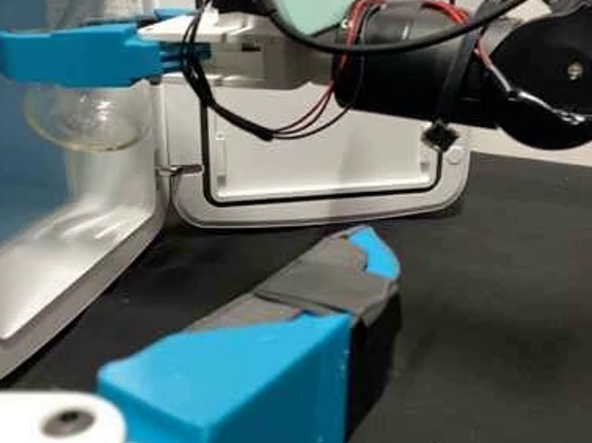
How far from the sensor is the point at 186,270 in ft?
1.74

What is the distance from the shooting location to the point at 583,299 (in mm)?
501

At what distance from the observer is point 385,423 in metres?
0.38

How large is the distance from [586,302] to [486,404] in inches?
5.84

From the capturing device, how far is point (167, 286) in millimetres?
506

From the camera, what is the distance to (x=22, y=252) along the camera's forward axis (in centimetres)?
49.6

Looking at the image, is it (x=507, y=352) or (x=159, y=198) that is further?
(x=159, y=198)

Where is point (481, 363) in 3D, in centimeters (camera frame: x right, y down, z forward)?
(10.9, 8.3, 42.8)

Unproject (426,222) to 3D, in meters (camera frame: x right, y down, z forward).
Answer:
(0.114, 0.000, 0.625)

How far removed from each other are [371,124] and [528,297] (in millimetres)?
187

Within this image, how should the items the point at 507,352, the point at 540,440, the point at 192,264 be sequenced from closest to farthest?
the point at 540,440
the point at 507,352
the point at 192,264

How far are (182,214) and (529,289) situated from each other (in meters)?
0.27

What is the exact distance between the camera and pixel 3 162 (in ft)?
1.67

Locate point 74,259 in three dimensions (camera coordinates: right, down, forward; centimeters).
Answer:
(-15.4, 2.7, 48.5)

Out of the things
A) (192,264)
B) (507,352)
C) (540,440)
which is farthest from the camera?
(192,264)

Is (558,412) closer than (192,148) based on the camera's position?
Yes

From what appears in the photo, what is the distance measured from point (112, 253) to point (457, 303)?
0.802 feet

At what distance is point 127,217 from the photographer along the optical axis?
551 mm

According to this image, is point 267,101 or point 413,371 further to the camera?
point 267,101

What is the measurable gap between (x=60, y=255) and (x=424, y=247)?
28.4 centimetres

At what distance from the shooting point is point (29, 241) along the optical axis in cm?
51.4

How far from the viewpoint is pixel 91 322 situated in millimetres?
459

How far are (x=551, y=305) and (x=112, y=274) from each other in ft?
1.00
